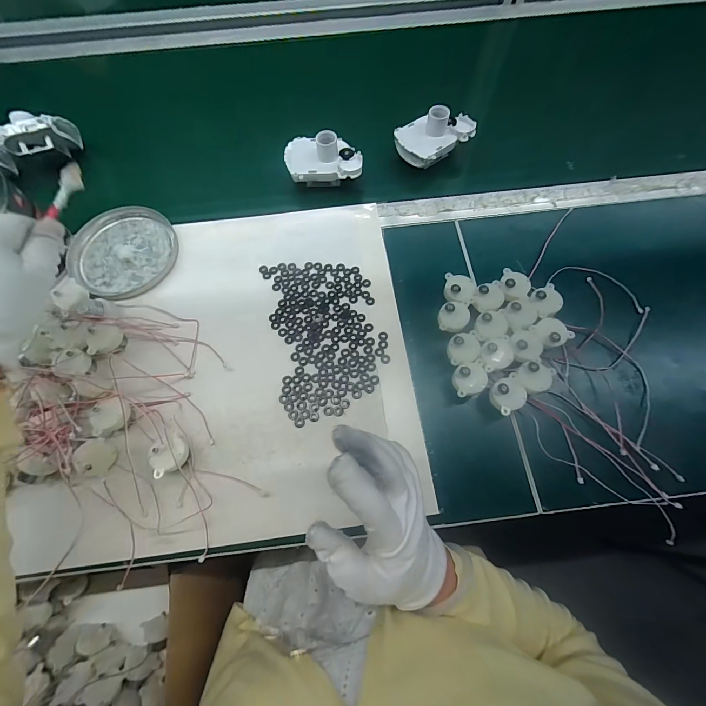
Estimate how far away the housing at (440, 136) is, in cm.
44.0
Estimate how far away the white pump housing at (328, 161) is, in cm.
43.5
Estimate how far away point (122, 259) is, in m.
0.407
